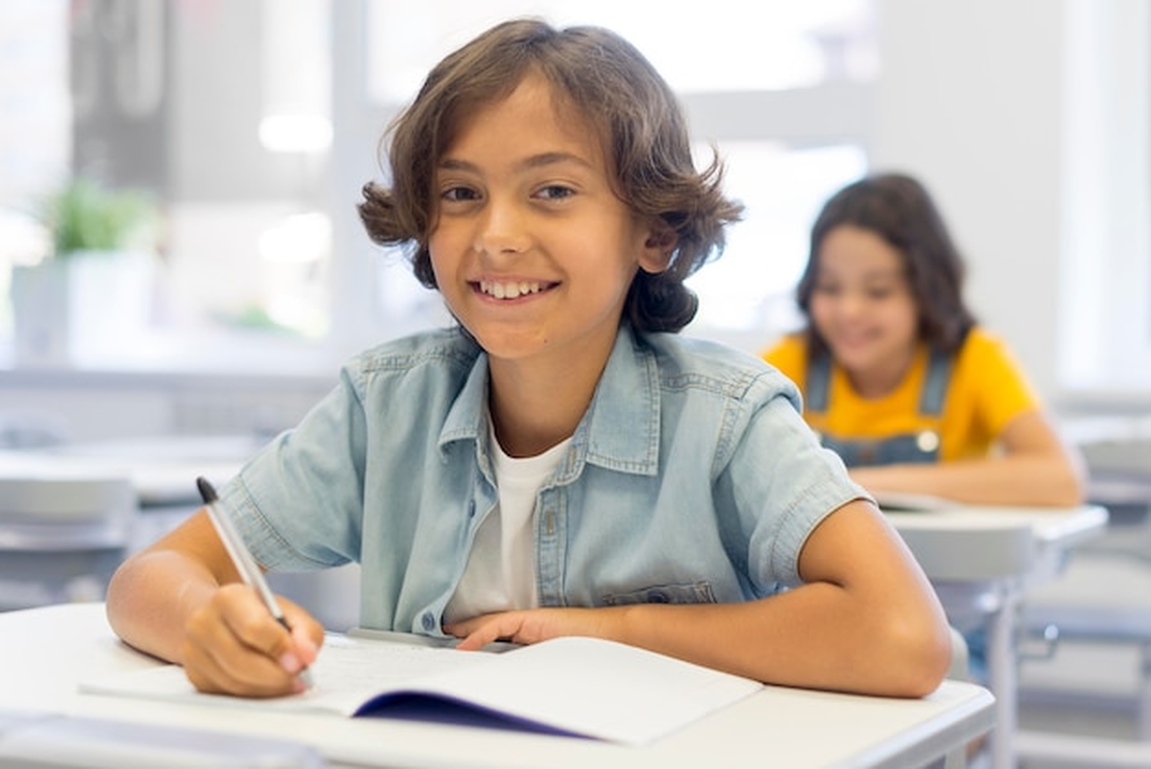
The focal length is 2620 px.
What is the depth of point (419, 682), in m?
1.213
